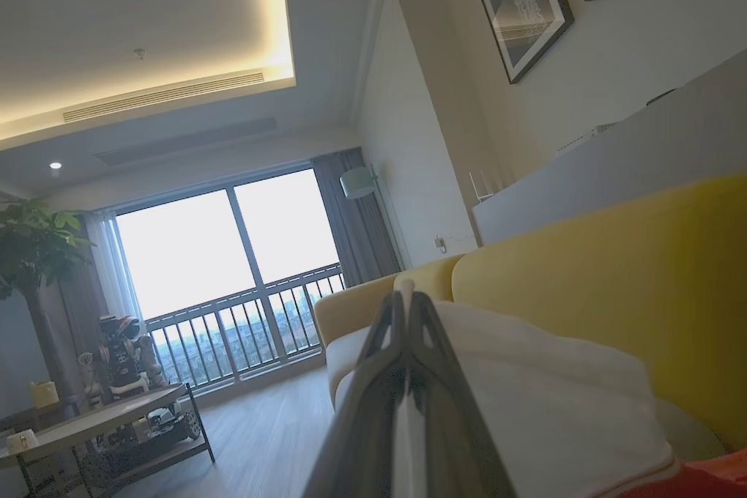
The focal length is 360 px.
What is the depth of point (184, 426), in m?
2.308
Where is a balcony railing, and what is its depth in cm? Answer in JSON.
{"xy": [213, 337], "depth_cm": 357.4}
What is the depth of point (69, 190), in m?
3.141
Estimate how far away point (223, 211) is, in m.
3.709
